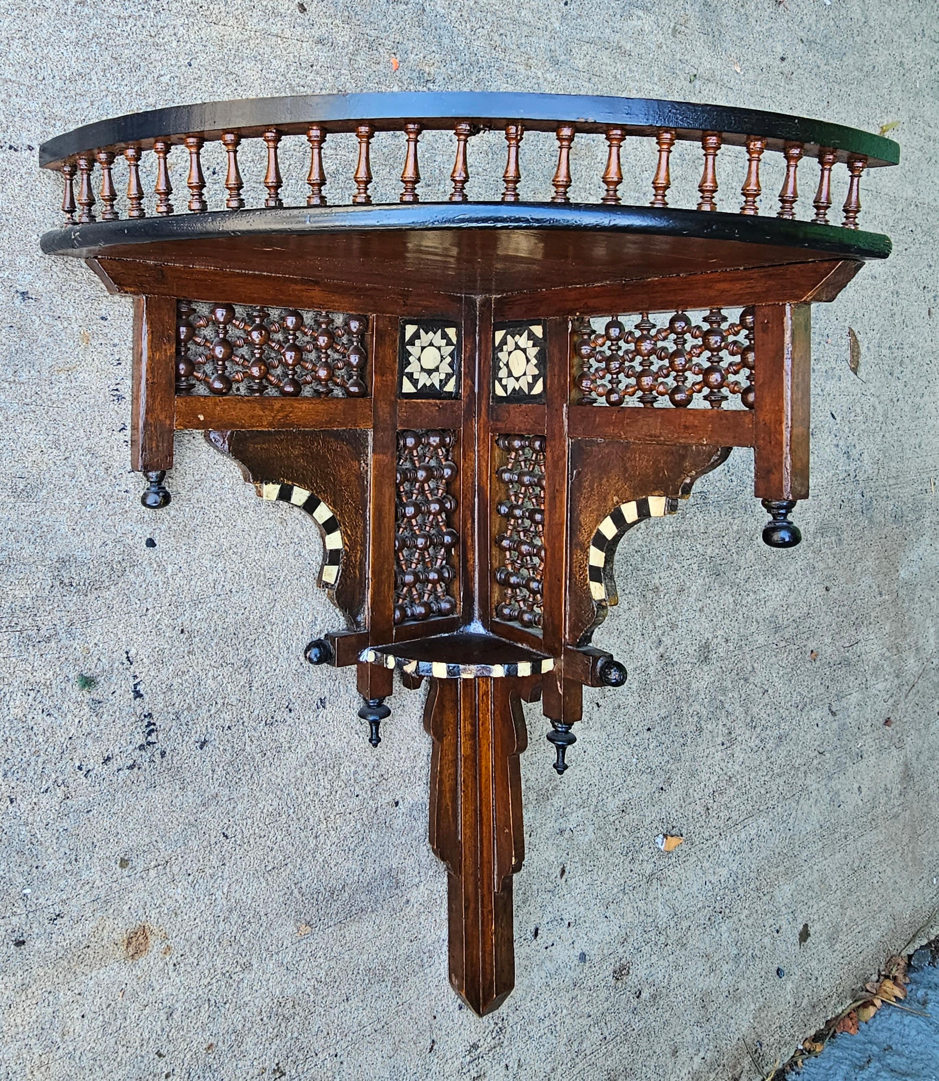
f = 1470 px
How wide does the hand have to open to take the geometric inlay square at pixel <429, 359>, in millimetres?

The geometric inlay square at pixel <429, 359>: about 66 millimetres.

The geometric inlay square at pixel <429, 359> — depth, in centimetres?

I'd say 124.0 centimetres.

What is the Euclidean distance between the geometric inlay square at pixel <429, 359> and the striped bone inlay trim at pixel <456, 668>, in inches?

10.6 inches

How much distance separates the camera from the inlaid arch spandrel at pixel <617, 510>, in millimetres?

The inlaid arch spandrel at pixel <617, 510> sits about 1195 millimetres away.

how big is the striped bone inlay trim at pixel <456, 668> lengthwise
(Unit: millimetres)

151 millimetres end to end.

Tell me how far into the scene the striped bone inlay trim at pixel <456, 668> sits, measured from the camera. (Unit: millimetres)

Somewhere near 1153 millimetres.

